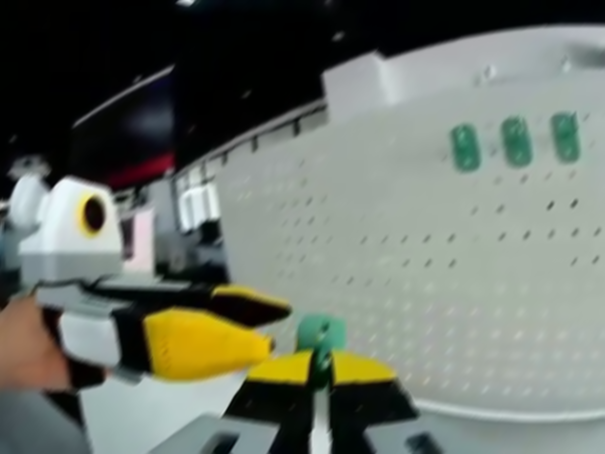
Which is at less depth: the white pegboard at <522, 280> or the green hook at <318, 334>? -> green hook
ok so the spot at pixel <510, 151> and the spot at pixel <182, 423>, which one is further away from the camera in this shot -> spot at pixel <182, 423>
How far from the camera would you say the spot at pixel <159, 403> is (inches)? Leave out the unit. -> 13.2
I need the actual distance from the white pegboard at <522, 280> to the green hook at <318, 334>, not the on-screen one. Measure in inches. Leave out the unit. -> 8.1
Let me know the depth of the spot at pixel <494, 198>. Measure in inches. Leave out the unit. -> 7.9
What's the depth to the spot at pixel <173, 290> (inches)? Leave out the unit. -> 6.4
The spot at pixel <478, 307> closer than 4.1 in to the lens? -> no
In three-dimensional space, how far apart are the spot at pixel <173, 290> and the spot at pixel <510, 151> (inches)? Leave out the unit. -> 11.4
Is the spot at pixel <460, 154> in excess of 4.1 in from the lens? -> yes
